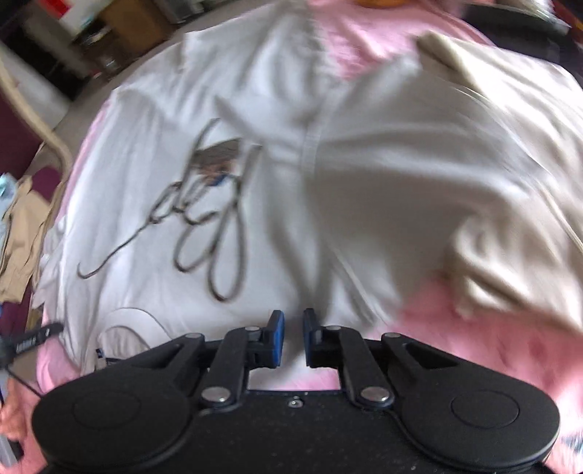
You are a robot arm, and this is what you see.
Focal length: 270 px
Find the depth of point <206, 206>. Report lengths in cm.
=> 21.4 cm
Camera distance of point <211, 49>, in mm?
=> 327 mm
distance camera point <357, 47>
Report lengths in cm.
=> 22.8 cm
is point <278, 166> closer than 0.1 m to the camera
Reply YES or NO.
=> NO
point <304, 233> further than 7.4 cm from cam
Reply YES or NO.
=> YES
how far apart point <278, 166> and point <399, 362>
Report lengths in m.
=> 0.167 m
